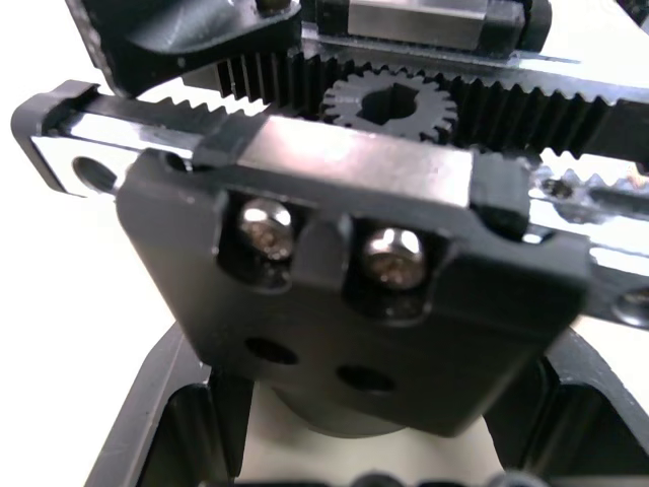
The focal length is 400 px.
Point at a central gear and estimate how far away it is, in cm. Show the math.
Position in the image: (383, 101)
Endpoints: (328, 90), (456, 115)
Size in pixels = sqrt((456 - 328)^2 + (115 - 90)^2) = 130 px
Physical size ≈ 2.0 cm
Depth = focal length * physical size / size in pixels = 400 * 2.0 / 130 = 6.2 cm
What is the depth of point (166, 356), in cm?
7.1
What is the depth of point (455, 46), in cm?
6.8
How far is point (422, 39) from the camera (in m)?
0.069
